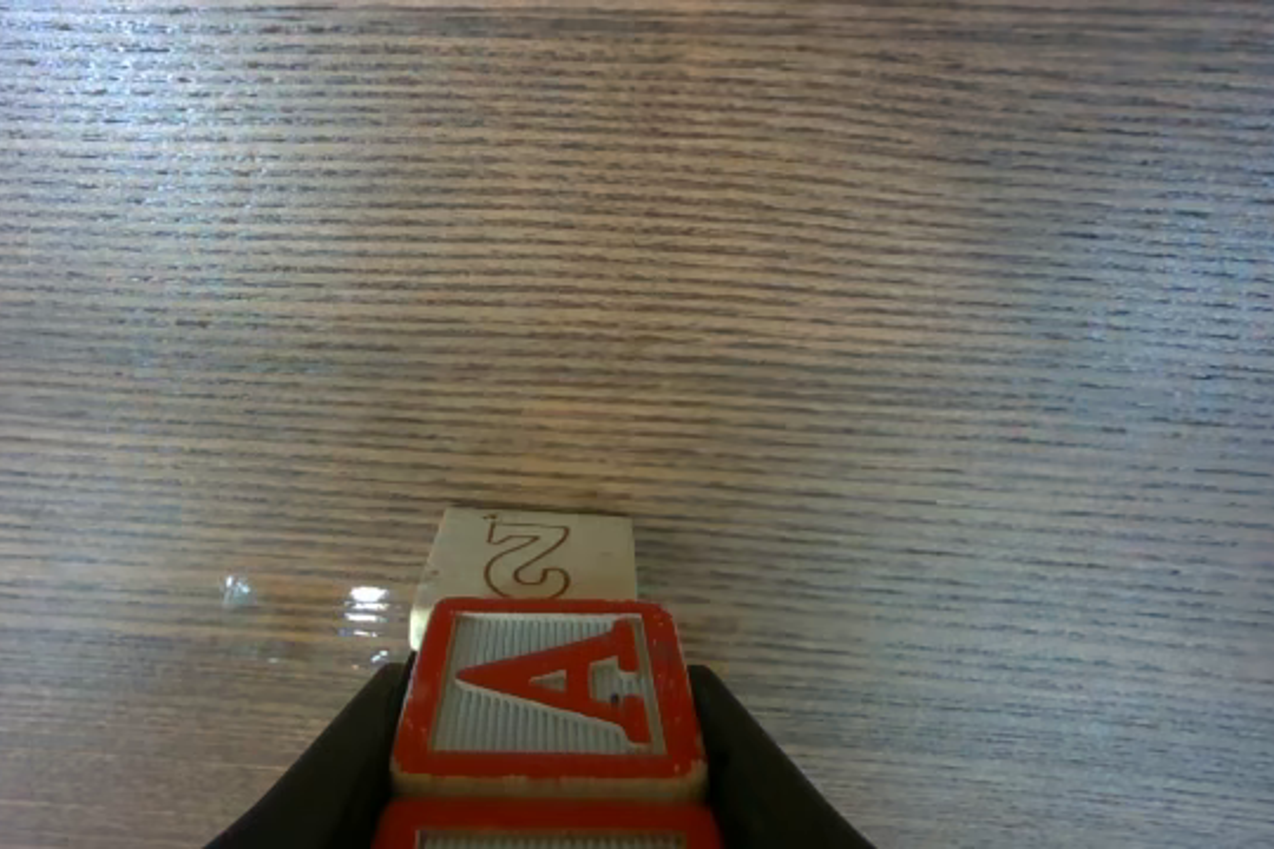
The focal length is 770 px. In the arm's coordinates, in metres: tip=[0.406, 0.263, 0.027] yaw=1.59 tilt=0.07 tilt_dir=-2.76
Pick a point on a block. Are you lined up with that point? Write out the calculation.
Block: at (550, 708)
Going straight down, the gripper lands at: (557, 552)
Gap right in the image ≈ 0.000 m
Gap up in the image ≈ 0.012 m (measured parallel to the ground, though from here the point appears below the landing spot)
Image right, in the arm's axes = (cos(yaw), sin(yaw)) = (cos(1.59), sin(1.59)) = (-0.019, 1.000)
Image up, in the arm's axes = (-sin(yaw), cos(yaw)) = (-1.000, -0.019)
Move = gap right · image right + gap up · image up = 0.000 · (-0.019, 1.000) + 0.012 · (-1.000, -0.019) = (-0.012, 0.000) m
New position = tip + move = (0.406, 0.263) + (-0.012, 0.000) = (0.394, 0.263) m
Length of the move = √((-0.012)² + 0.000²) = 0.012 m
Lined up (within 0.02 m)? 0.012 < 0.02, so yes
